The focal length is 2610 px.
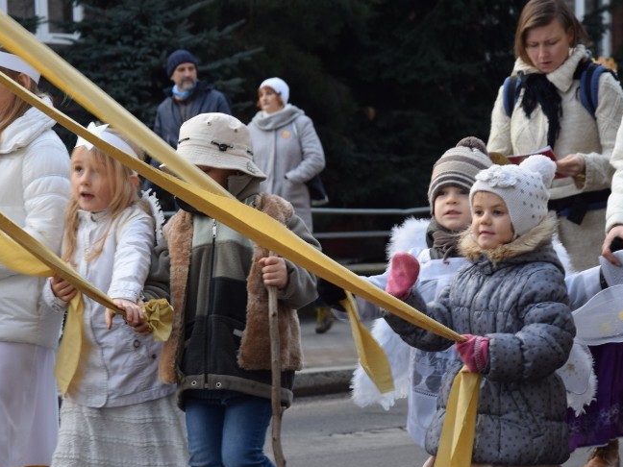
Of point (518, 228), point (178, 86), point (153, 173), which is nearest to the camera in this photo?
point (153, 173)

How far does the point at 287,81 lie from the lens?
2934 cm

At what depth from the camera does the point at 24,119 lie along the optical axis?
10377 mm

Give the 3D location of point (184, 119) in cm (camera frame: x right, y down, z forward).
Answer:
(-107, -95, 2182)

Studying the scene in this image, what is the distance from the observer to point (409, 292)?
851cm

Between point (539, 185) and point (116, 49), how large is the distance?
1717 centimetres

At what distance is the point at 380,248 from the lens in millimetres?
33067

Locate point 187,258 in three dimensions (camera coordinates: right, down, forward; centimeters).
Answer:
(-46, 9, 965)

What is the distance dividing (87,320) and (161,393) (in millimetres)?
386

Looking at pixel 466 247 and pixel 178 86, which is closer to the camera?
pixel 466 247

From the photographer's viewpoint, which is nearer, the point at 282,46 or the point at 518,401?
the point at 518,401

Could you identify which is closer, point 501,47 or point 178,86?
point 178,86

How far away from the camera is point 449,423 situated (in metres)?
8.32

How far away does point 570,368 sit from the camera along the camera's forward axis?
30.0 ft

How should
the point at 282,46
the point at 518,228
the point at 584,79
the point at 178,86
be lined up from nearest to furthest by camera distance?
1. the point at 518,228
2. the point at 584,79
3. the point at 178,86
4. the point at 282,46

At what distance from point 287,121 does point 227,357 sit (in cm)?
1343

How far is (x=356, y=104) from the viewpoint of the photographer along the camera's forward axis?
30.9 metres

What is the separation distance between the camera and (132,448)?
31.4ft

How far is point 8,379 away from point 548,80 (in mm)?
3533

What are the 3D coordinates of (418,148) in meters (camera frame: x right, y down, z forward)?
(1.34, -1.06, 32.57)

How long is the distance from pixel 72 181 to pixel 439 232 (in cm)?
143

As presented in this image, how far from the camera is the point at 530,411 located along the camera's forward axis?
8.29 m

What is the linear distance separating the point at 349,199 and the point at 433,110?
2650mm
